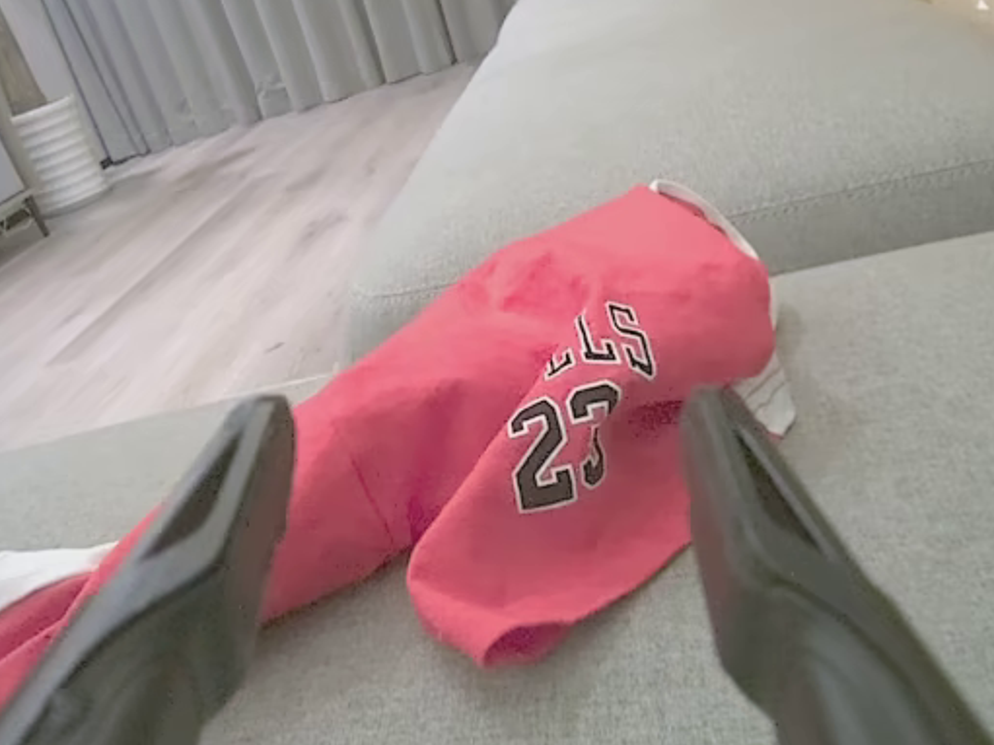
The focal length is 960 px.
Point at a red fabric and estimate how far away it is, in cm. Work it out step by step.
Location: (425, 426)
Opposite edges: (352, 584), (762, 269)
Size in pixels = √((762 − 352)² + (584 − 269)²) = 517 px
Real size ≈ 15.9 cm
Depth = focal length × real size ÷ size in pixels = 960 × 15.9 ÷ 517 = 29.5 cm
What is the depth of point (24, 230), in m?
3.316
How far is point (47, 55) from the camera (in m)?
3.872
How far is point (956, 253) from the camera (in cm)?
40.2
